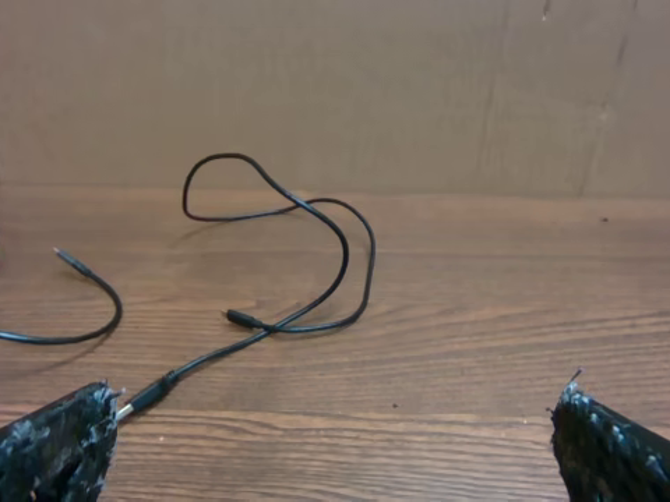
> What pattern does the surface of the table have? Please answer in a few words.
Wood grain
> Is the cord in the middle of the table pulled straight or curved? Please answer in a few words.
Curved, crossing over itself
> What is the depth value of the point at column 526, row 209, in centimetres?
~57.4cm.
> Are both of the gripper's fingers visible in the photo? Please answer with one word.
Yes
> If you stretched a string from the cardboard wall @ column 454, row 84 straight to the point at column 74, row 140, how long would it be, in centimetres?
~50.4cm.
> At what distance from the camera does the cardboard wall @ column 454, row 84 appear, in centimetres?
~55.3cm.
> Checking: how far is the point at column 66, row 446 from my camera right now, in centimetres?
~7.9cm.
